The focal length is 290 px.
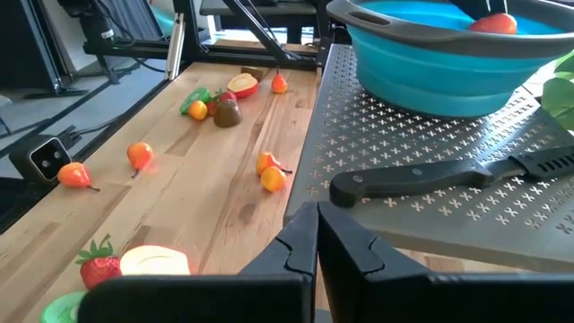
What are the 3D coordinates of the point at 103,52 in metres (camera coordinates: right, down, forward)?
(-0.485, -0.279, 0.741)

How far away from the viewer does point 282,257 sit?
0.210 feet

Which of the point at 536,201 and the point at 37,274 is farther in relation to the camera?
the point at 37,274

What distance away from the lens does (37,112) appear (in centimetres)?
207.6

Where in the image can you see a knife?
(466,172)

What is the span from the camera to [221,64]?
693 mm

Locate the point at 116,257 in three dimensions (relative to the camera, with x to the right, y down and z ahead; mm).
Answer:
(-164, 90, 268)

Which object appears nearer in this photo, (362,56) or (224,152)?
(362,56)

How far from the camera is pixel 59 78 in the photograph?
2.37m

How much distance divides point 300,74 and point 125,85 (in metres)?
2.34

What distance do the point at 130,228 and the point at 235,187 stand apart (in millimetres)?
125

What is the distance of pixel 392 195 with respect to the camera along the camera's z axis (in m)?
0.17

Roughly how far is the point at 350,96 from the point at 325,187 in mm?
128

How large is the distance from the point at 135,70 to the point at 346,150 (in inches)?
119.76

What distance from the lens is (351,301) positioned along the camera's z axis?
67 millimetres

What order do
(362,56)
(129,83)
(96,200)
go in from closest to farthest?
1. (362,56)
2. (96,200)
3. (129,83)

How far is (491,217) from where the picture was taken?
0.547 feet

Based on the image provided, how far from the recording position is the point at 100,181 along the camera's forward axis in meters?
0.37
